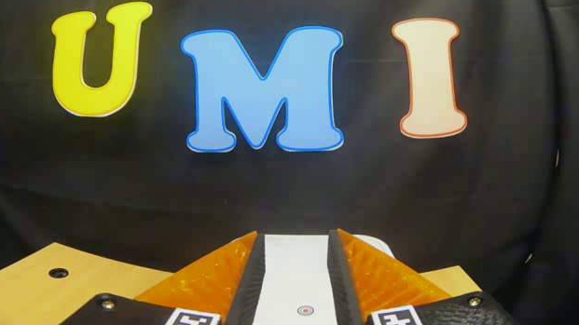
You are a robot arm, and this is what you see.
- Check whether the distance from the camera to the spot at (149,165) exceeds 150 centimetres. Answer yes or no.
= no
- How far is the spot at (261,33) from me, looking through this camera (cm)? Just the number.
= 56.1
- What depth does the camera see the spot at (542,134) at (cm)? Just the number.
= 58.5
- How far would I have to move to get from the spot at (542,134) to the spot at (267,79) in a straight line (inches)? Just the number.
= 28.9
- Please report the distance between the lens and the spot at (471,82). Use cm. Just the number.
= 58.0
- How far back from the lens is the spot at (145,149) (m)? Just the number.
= 0.616
